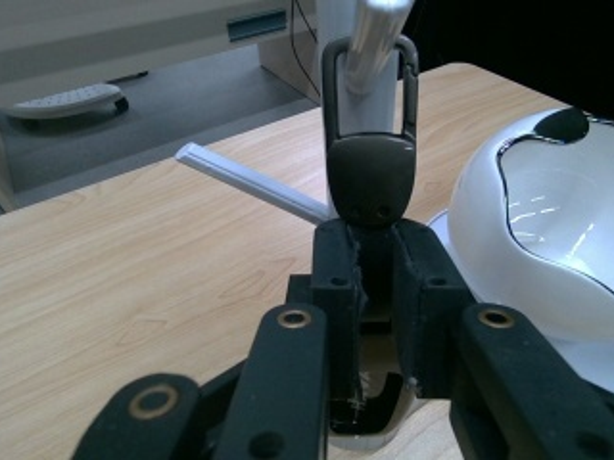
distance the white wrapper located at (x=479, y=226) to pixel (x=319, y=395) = no white wrapper in this image
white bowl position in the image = (x=593, y=221)
